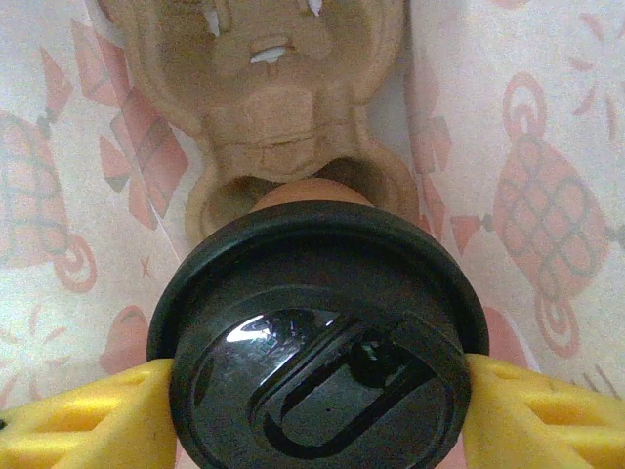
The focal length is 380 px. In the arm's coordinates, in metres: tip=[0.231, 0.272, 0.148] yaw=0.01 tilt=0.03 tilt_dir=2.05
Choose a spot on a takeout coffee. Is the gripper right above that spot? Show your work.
Takeout coffee: pixel (317, 314)
Going straight down, the gripper lands at: (318, 379)
Offset right in the image ~ 0.000 m
Offset up in the image ~ 0.026 m
Image right, in the arm's axes = (cos(yaw), sin(yaw)) = (cos(0.01), sin(0.01)) = (1.000, 0.010)
Image up, in the arm's axes = (-sin(yaw), cos(yaw)) = (-0.010, 1.000)
Move = offset right * image right + offset up * image up = 0.000 * (1.000, 0.010) + 0.026 * (-0.010, 1.000) = (0.000, 0.026) m
New position = tip + move = (0.231, 0.272) + (0.000, 0.026) = (0.231, 0.298) m
Length of the move = sqrt(0.000**2 + 0.026**2) = 0.026 m
Lined up (within 0.02 m)? 0.026 >= 0.02, so no
